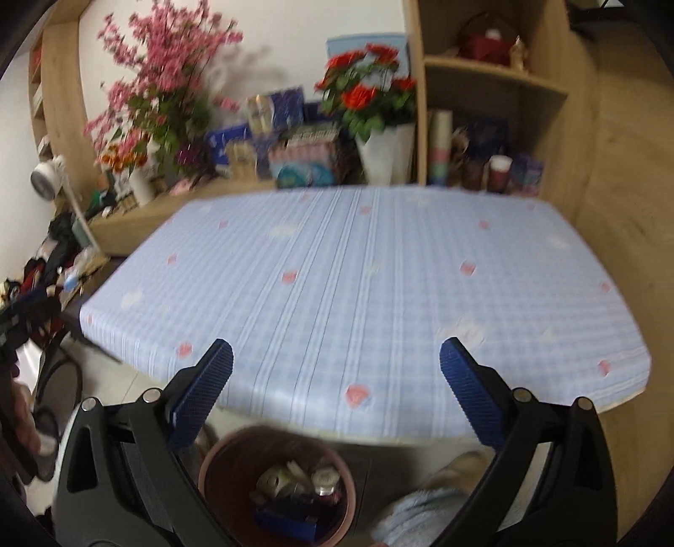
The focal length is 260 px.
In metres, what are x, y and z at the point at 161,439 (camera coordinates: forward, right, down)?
(0.047, -0.048, 0.046)

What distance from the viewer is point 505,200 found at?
0.571 meters

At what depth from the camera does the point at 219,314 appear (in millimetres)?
371

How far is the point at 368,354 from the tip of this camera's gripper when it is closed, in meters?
0.184

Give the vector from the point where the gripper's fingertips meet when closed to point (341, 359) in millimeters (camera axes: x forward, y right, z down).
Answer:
(168, 4, 70)

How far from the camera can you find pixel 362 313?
13.71 inches

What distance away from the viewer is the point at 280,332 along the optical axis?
337 mm

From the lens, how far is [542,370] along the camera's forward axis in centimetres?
23.2

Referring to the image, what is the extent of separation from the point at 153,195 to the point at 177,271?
96.0 cm

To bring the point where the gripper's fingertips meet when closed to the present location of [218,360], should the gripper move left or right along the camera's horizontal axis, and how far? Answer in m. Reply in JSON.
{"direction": "left", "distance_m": 0.051}

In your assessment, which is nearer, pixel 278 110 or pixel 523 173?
pixel 523 173

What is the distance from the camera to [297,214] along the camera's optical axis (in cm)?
59.4

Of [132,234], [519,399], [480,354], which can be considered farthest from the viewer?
[132,234]

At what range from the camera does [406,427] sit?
0.752 feet

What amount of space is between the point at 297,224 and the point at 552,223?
0.626 m

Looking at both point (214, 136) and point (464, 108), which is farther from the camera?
point (214, 136)

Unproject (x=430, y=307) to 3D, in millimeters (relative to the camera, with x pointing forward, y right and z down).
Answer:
(341, 128, 51)

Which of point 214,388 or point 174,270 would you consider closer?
point 214,388

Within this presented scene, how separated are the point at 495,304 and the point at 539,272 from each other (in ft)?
0.471

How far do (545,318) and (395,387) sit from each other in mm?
252

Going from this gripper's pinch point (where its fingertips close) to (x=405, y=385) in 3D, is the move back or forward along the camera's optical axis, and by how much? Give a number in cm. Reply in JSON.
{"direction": "forward", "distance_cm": 13.1}

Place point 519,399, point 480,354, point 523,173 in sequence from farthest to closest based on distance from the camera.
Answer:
1. point 523,173
2. point 480,354
3. point 519,399

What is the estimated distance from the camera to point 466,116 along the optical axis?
2.142ft

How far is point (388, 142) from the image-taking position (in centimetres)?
60.1

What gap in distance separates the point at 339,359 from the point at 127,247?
144.9cm

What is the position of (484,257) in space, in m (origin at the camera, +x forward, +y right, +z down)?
(0.407, 0.259, -0.022)

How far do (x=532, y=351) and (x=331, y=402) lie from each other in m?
0.262
